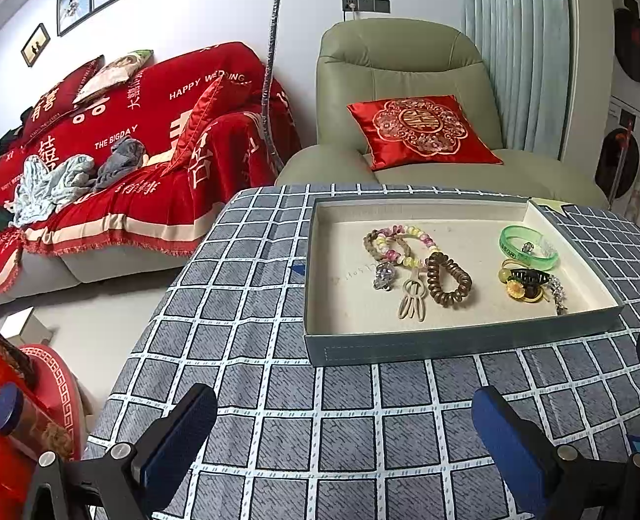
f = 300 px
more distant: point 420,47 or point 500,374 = point 420,47
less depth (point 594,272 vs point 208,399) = point 208,399
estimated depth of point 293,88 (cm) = 145.1
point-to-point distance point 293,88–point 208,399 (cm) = 167.4
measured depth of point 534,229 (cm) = 33.2
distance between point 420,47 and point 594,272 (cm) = 121.8
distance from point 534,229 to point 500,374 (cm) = 24.9
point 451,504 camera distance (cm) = 11.7
